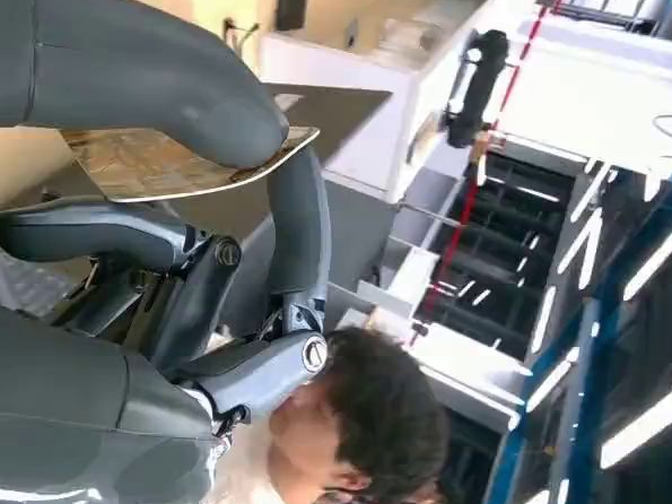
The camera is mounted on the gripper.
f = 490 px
Say the depth of the spot at (x=513, y=286). Tell me briefly.
The camera is 18 ft from the spot at (x=513, y=286).
Say the depth of the spot at (x=450, y=255). Tell me briefly.
The camera is 18 ft from the spot at (x=450, y=255).
Say the depth of the spot at (x=410, y=74). Tell me briefly.
The camera is 2 ft from the spot at (x=410, y=74).
Say the depth of the spot at (x=492, y=381). Tell me briefly.
The camera is 17 ft from the spot at (x=492, y=381).
